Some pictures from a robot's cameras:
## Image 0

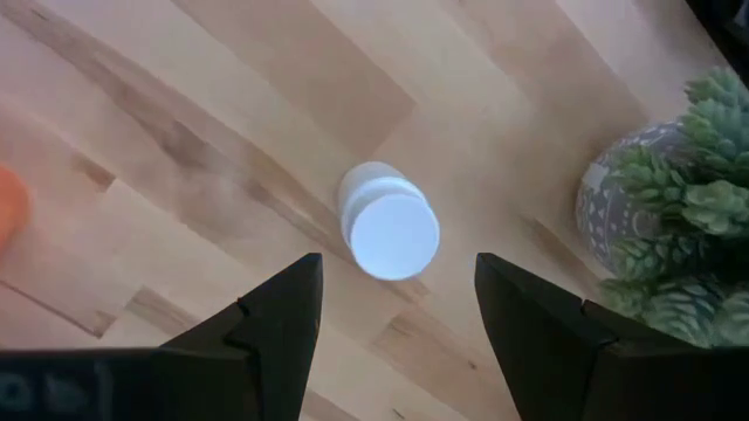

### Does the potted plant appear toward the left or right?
right

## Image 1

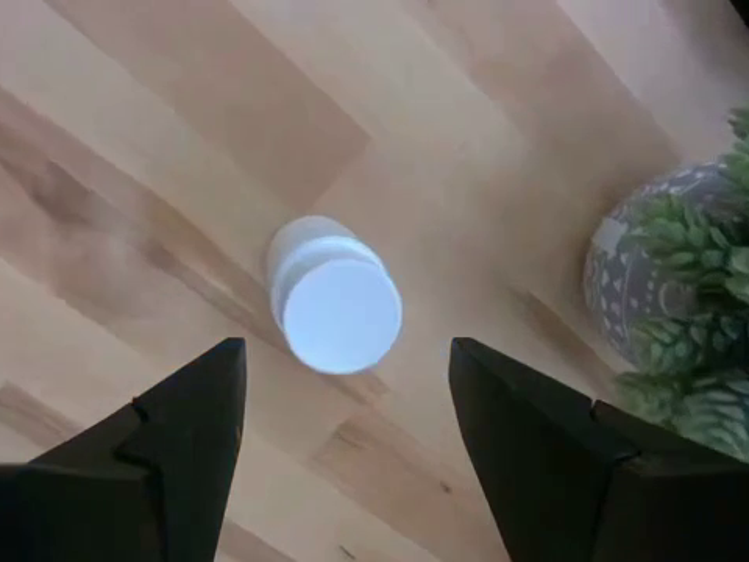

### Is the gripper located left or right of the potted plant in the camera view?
left

